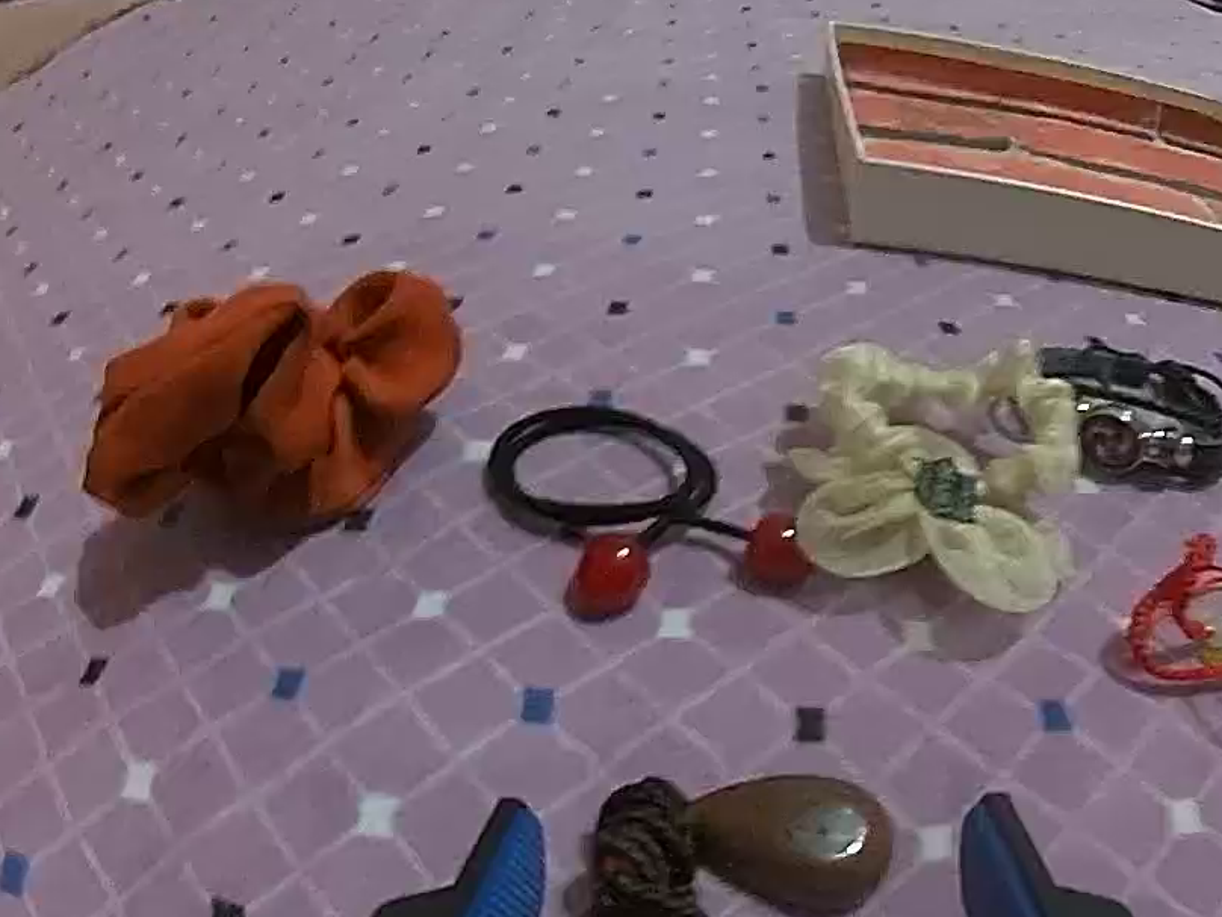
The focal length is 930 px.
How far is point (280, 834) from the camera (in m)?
0.15
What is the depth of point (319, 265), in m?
0.30
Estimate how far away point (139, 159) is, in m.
0.39
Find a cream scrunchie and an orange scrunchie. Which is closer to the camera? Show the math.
Cream scrunchie: pixel (899, 492), depth ≈ 20.4 cm
Orange scrunchie: pixel (277, 403), depth ≈ 17.4 cm
Compare the depths: 17.4 < 20.4
Answer: orange scrunchie
